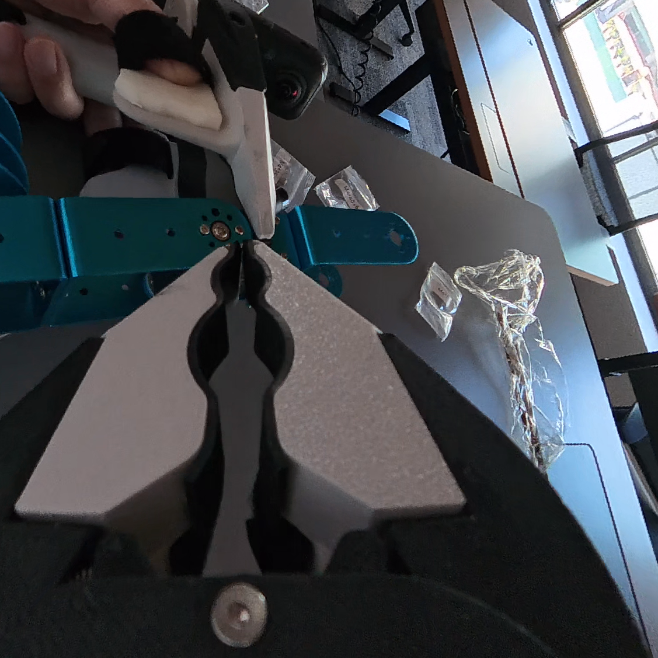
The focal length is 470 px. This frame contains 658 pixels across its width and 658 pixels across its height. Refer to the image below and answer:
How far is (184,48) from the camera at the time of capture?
0.546 feet

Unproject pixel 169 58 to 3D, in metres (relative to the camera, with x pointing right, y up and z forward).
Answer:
(-0.062, 0.104, 0.161)

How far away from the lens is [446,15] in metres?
1.64

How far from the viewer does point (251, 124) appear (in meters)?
0.17

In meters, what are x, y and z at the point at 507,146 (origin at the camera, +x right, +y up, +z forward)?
(0.561, 0.619, 1.640)

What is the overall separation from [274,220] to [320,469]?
114 mm

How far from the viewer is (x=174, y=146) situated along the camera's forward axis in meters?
0.21

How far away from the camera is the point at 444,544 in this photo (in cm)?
6.7

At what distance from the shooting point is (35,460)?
66 mm

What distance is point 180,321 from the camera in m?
0.10

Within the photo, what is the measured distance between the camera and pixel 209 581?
5.4 cm

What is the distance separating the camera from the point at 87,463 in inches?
2.65

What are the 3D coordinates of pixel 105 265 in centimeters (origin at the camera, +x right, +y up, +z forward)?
(-6.6, 1.9, 12.6)
